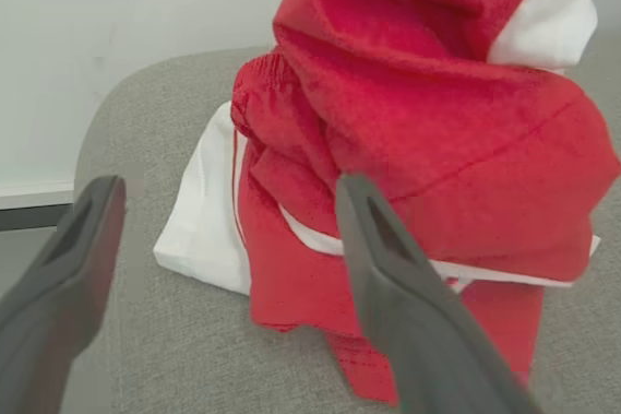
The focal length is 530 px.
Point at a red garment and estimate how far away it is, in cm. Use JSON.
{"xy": [377, 98], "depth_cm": 18.8}
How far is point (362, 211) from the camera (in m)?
0.10
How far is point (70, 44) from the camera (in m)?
0.56
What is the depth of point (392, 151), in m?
0.18
